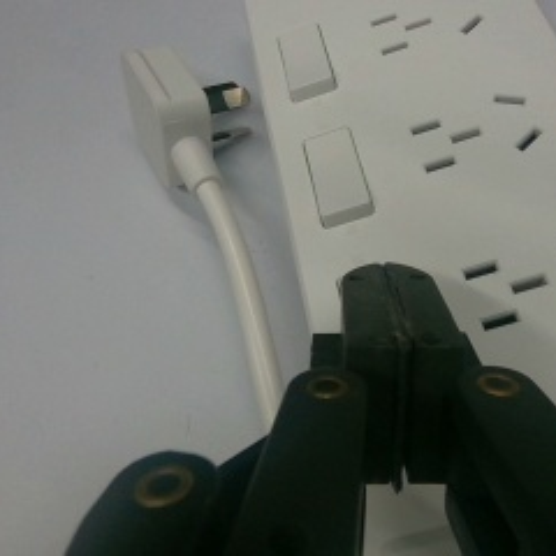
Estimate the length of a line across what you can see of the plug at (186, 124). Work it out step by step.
Actual size ~ 3.7 cm
Opposite edges: (186, 68), (186, 186)
Size in pixels = 186 - 68 = 118 px
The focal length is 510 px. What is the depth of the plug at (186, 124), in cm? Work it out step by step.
Depth = focal length * actual size / size in pixels = 510 * 3.7 / 118 = 16.0 cm
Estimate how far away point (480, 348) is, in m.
0.109
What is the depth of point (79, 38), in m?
0.221
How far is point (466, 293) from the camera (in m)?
0.115
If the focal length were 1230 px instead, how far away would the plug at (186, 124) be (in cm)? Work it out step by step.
Depth = focal length * actual size / size in pixels = 1230 * 3.7 / 118 = 38.6 cm
